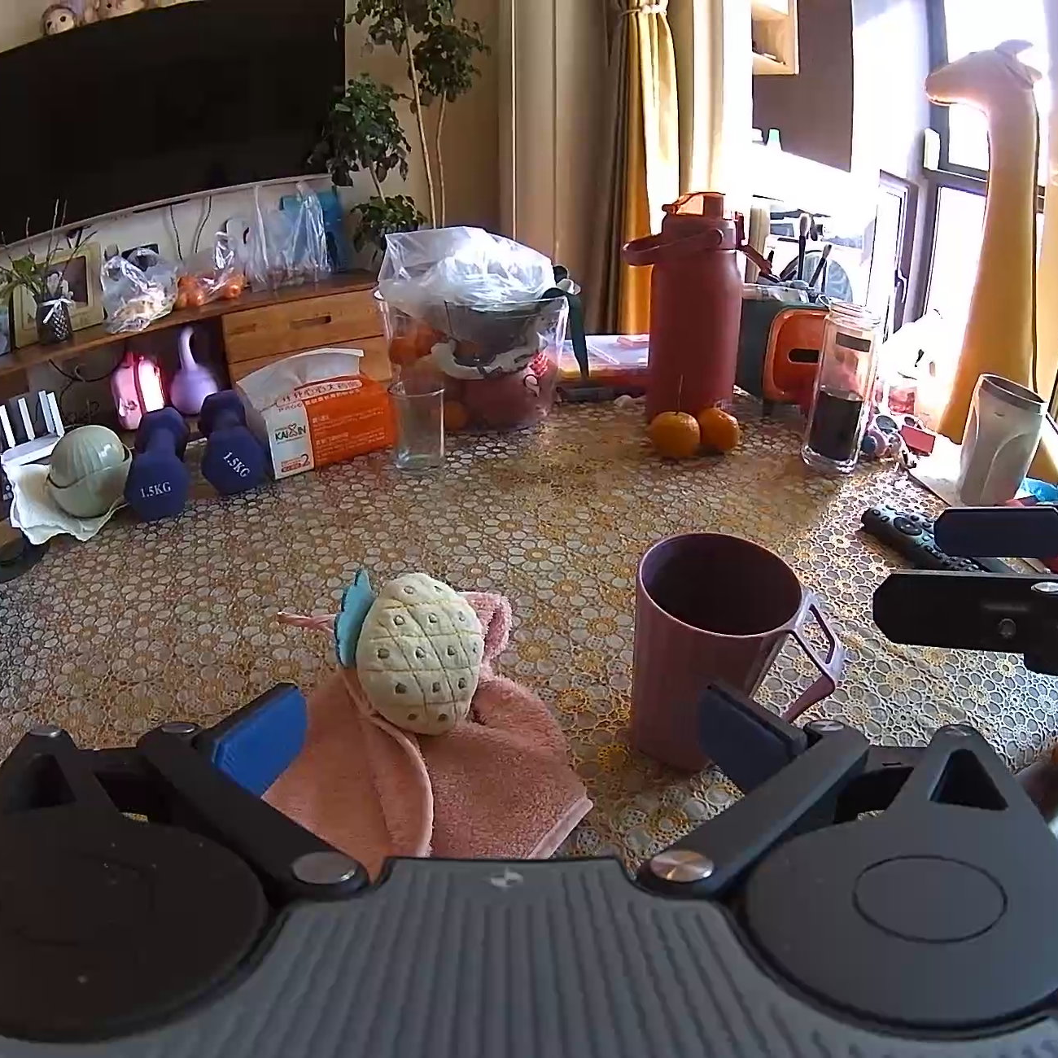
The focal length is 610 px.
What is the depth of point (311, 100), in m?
1.422
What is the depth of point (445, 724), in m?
0.279
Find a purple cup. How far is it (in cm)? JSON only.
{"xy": [714, 644], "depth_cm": 22.8}
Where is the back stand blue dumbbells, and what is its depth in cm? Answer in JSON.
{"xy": [235, 459], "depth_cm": 52.2}
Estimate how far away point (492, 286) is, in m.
0.562
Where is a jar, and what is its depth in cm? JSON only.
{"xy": [841, 391], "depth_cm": 54.4}
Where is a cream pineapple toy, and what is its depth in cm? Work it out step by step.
Pixel: (417, 652)
Opposite edges: (334, 626), (478, 672)
Apparent span = √((478 − 334)² + (672 − 626)²) = 151 px
True span ≈ 7.3 cm
Depth = focal length × true span ÷ apparent span = 610 × 7.3 ÷ 151 = 29.5 cm
